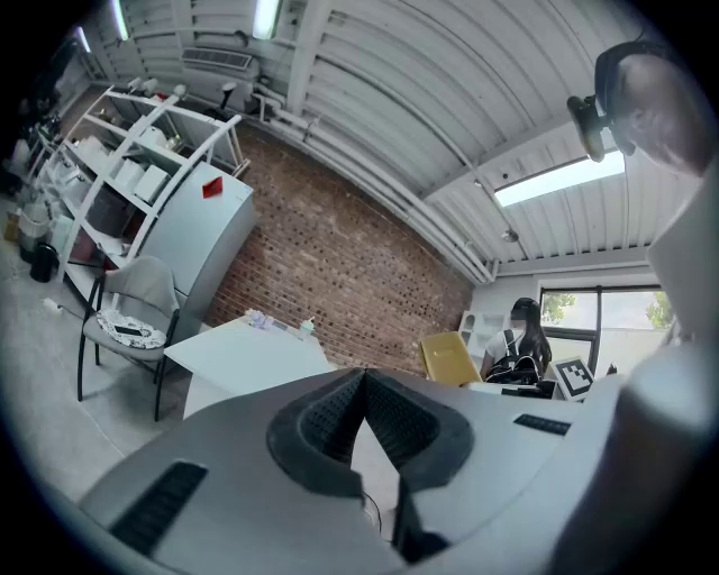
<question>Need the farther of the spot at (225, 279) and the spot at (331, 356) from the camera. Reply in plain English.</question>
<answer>That would be the spot at (331, 356).</answer>
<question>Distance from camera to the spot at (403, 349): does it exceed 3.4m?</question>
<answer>No</answer>
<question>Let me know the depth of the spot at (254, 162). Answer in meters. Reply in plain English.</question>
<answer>I'd estimate 1.48m.</answer>
